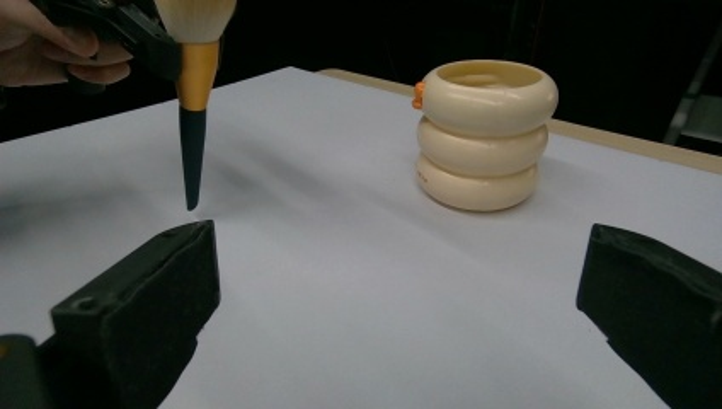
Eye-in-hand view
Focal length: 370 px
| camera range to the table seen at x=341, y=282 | 24.6 centimetres |
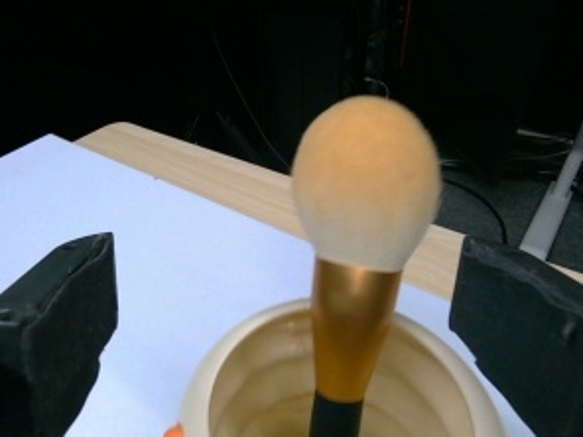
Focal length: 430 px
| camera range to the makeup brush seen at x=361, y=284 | 13.5 centimetres |
